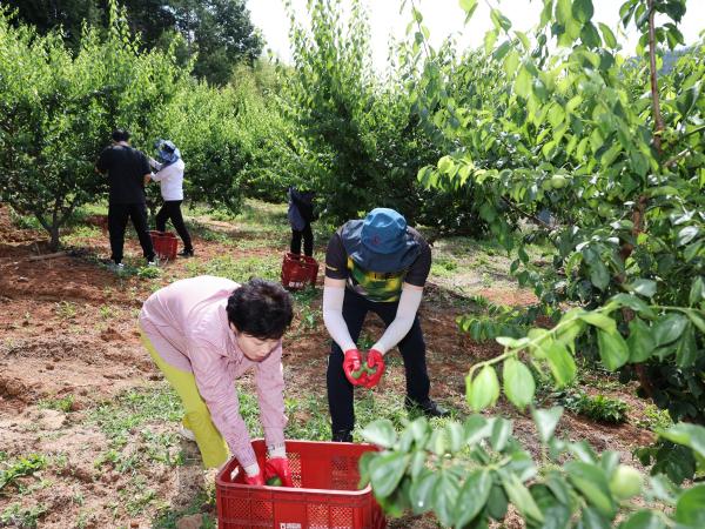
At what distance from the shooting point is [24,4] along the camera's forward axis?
97.2ft

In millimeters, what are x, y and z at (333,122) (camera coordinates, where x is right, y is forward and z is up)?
(-212, 6312, 1548)

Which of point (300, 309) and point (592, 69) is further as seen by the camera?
point (300, 309)

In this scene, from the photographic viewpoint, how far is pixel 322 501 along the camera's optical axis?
2107 millimetres

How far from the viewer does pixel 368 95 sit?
21.6 ft

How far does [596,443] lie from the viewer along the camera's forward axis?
3.81m

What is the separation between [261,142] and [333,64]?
9.68 meters

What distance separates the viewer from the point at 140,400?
158 inches

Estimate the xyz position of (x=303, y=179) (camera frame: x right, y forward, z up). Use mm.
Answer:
(-613, 7254, 1070)

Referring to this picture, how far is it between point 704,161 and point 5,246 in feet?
28.9

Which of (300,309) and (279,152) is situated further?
(279,152)

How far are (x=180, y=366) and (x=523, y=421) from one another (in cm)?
237

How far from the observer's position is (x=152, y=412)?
384 cm

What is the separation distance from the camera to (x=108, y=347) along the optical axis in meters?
4.96

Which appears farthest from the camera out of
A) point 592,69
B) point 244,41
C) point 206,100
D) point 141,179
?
point 244,41

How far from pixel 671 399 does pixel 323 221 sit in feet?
20.9

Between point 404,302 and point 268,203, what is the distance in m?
15.6

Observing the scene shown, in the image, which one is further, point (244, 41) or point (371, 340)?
point (244, 41)

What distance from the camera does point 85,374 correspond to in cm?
443

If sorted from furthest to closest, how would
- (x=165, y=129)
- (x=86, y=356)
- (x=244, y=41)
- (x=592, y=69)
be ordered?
(x=244, y=41) → (x=165, y=129) → (x=86, y=356) → (x=592, y=69)

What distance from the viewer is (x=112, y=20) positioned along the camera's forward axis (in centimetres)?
881

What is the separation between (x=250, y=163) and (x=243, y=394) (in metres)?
10.6

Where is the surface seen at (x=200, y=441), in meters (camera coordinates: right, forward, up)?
(-0.76, 2.87, -0.88)
